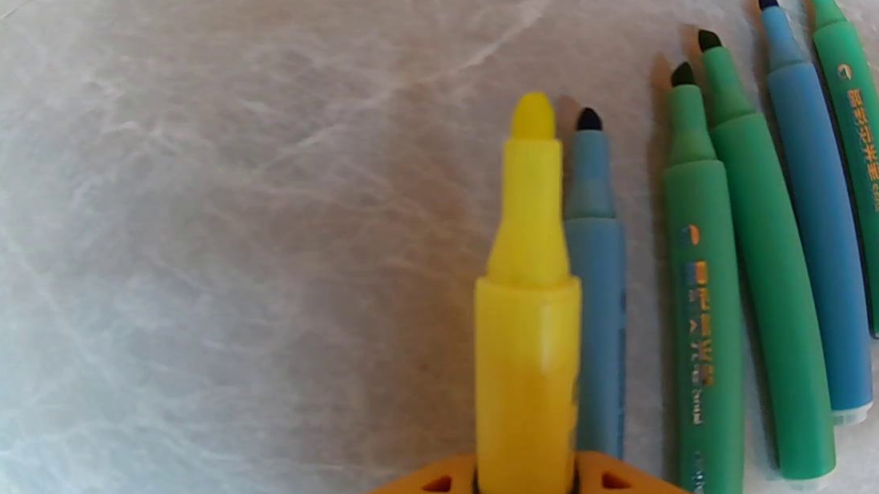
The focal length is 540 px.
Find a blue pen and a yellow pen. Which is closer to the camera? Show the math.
Blue pen: at (812, 156), depth ≈ 12.0 cm
Yellow pen: at (527, 295), depth ≈ 6.8 cm
Compare the depths: 6.8 < 12.0
Closer: yellow pen
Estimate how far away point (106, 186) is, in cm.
10.1
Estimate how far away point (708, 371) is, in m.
0.105
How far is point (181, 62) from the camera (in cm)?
11.0
